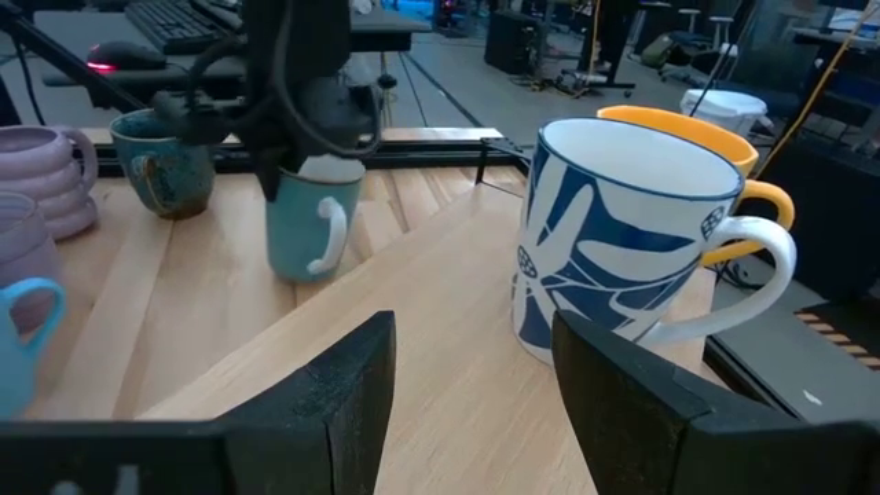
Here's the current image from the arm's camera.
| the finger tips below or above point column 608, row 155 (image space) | Below. |
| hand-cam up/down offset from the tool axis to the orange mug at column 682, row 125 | Up 0.031 metres. |
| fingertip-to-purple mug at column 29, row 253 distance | 0.418 metres. |
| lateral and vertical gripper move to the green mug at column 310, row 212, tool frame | Left 0.127 metres / down 0.055 metres. |
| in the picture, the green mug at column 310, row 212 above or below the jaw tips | Above. |
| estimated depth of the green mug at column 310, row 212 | 0.406 metres. |
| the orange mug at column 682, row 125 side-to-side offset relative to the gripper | Right 0.147 metres. |
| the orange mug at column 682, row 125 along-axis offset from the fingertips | 0.199 metres. |
